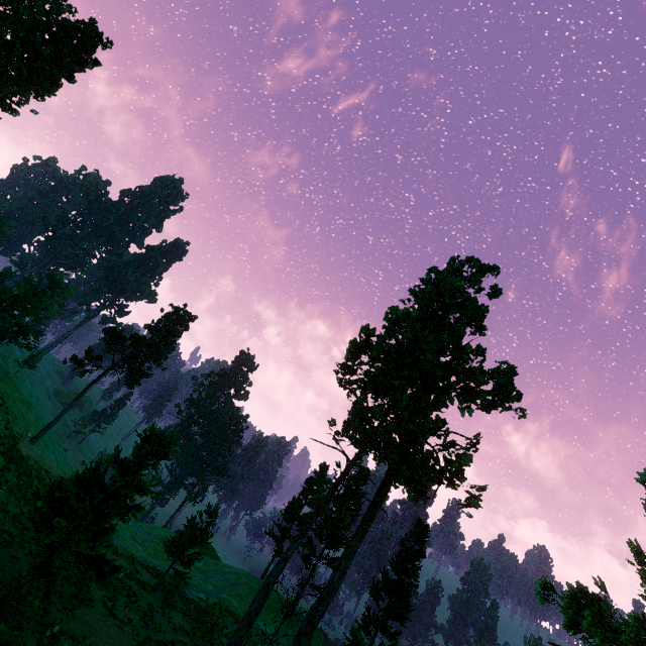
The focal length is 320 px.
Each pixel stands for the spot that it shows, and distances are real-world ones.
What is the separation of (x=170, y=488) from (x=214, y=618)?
6055cm

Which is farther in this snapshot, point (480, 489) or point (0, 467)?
point (480, 489)

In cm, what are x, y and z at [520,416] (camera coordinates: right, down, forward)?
(1629, 771, 2667)

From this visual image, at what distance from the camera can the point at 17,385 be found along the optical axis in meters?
48.4

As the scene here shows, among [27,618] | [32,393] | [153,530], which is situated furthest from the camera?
[32,393]

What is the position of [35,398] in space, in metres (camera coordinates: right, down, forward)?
(-59.96, 15.70, 67.44)

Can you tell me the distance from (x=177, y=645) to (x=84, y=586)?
5912 mm

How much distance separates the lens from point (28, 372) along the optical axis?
241 ft

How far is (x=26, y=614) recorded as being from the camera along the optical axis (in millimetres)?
13750

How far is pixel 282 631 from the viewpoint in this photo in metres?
30.3

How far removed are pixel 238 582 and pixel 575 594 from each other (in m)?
35.3

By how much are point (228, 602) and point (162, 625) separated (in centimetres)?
1451

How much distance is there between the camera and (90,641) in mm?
14586

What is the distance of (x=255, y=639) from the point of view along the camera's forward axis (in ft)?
88.8

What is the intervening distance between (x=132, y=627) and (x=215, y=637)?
362 inches

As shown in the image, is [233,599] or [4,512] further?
[233,599]

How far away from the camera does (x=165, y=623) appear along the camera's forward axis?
19.0 metres

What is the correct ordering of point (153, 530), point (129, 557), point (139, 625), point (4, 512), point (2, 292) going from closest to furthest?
point (4, 512)
point (139, 625)
point (129, 557)
point (153, 530)
point (2, 292)

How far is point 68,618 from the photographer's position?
1497 cm

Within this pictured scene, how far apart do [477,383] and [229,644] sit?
23972 millimetres

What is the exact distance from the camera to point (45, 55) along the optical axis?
2962 centimetres

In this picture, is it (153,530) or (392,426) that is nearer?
(392,426)

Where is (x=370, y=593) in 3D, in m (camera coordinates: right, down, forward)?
(5.07, 28.53, 34.12)
